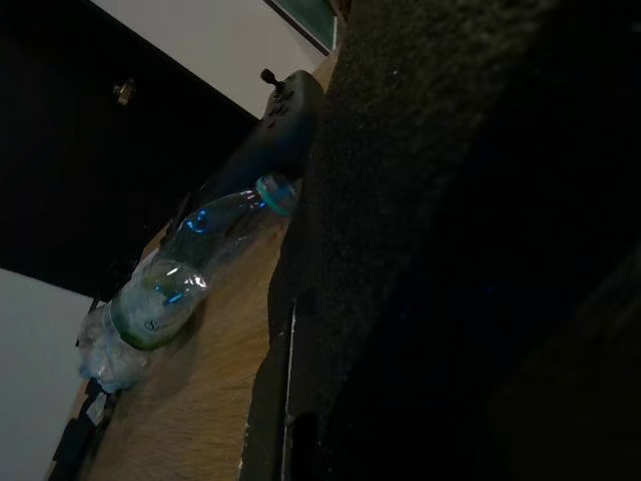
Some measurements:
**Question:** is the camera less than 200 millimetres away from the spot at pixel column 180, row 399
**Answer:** nope

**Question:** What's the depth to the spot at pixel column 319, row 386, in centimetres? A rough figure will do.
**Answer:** About 6 centimetres.

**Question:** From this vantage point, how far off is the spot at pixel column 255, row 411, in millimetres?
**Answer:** Roughly 74 millimetres.

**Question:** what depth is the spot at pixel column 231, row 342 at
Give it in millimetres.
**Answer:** That's 270 millimetres.

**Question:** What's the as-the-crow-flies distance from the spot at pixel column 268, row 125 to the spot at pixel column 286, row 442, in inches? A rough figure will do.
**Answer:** It's about 10 inches.

